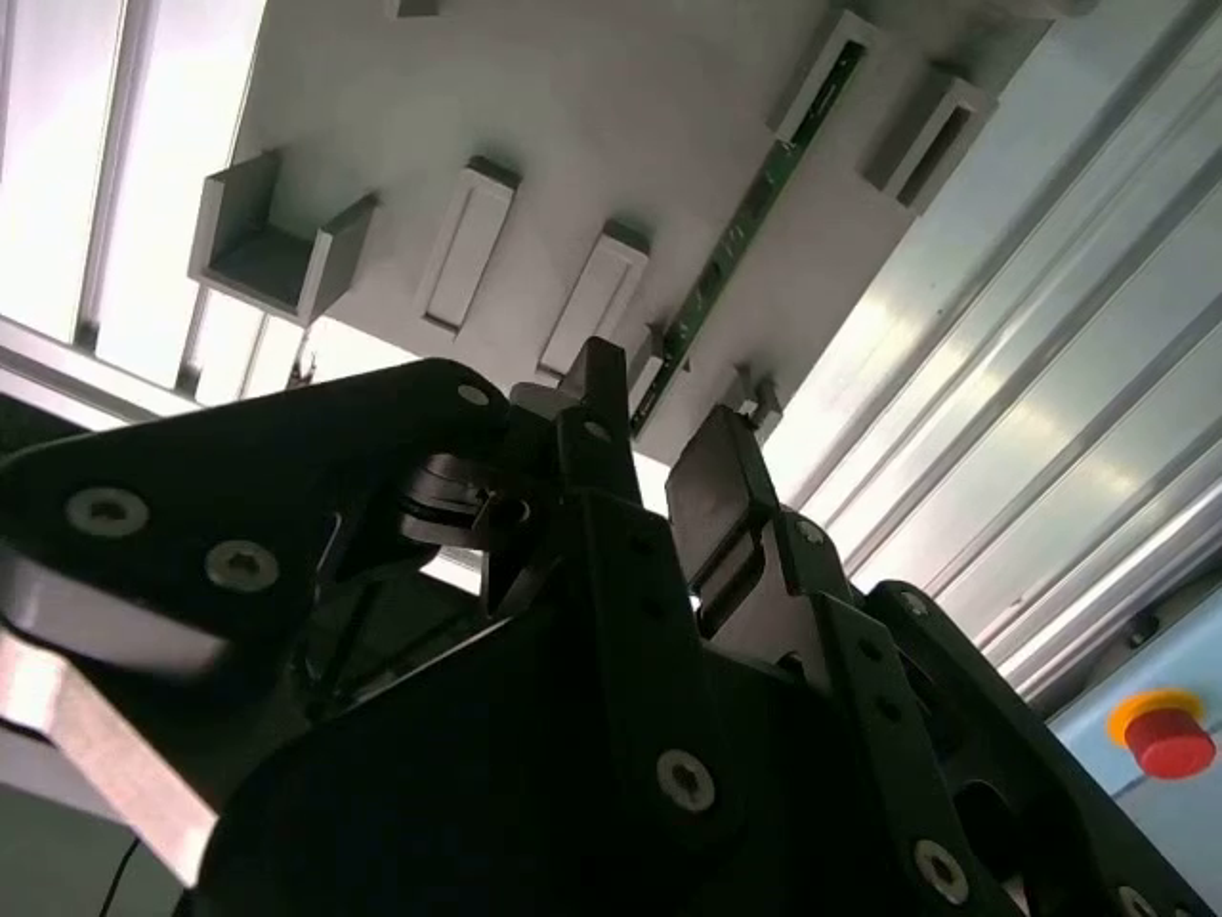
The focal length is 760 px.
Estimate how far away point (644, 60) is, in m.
0.223
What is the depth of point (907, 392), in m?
0.285
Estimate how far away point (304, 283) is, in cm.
22.6
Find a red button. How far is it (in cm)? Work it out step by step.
Pixel: (1173, 749)
Endpoints: (1139, 762), (1200, 726)
Size in the image = sqrt((1200 - 1139)^2 + (762 - 726)^2) = 71 px
True size: about 2.7 cm
Depth = focal length * true size / size in the image = 760 * 2.7 / 71 = 28.9 cm
